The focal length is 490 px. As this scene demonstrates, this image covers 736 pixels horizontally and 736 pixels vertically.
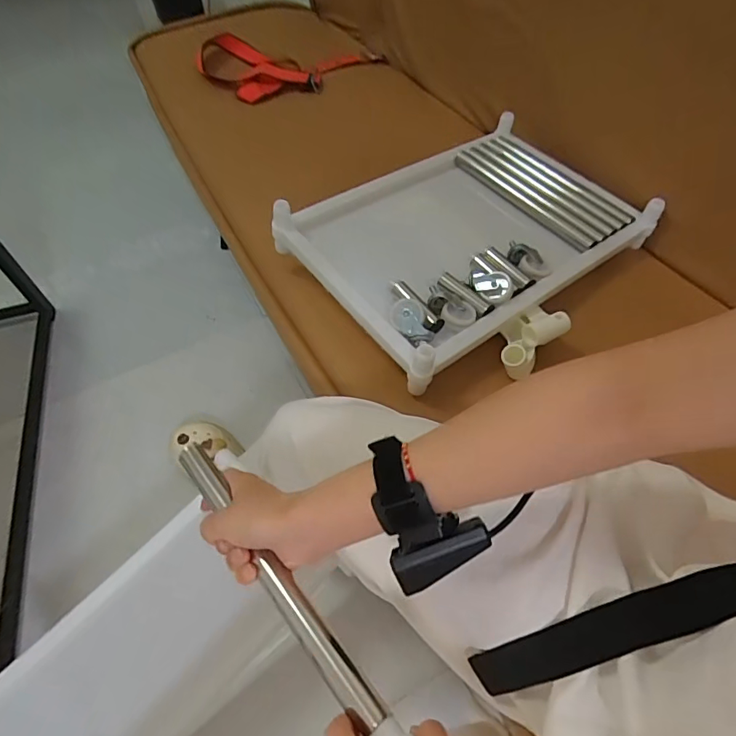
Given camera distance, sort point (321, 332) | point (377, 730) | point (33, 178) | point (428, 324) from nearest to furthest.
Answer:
point (377, 730)
point (428, 324)
point (321, 332)
point (33, 178)

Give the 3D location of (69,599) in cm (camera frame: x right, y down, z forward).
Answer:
(-47.2, 36.6, 77.8)

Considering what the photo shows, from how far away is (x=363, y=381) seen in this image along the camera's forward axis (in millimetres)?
596

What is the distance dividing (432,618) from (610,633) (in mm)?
137

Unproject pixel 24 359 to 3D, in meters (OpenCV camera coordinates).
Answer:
(-0.799, -0.021, 1.144)

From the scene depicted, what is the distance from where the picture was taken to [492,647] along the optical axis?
38.4cm

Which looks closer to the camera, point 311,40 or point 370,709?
point 370,709

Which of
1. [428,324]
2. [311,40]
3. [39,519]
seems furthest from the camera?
[311,40]

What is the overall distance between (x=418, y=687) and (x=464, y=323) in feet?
1.686

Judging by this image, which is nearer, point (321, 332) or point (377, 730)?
point (377, 730)

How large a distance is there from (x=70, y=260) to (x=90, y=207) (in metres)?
0.174

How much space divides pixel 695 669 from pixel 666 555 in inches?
2.80

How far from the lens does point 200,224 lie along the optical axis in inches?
51.76

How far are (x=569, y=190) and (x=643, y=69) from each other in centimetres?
17.7

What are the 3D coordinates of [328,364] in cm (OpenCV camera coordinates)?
(-4.9, -0.5, 61.6)

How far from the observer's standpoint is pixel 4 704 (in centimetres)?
48.5

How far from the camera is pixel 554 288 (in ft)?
2.037

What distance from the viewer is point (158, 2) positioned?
203.4cm

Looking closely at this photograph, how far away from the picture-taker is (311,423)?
47.9 centimetres

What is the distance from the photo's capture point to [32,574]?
2.623ft

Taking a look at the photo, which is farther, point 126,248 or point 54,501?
point 126,248

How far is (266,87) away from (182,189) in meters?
0.368

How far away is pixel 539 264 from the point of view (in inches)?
24.61
